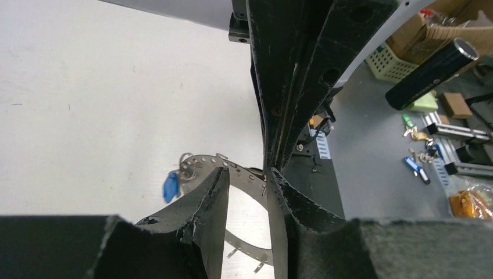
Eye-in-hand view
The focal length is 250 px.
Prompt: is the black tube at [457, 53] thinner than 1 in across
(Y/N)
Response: N

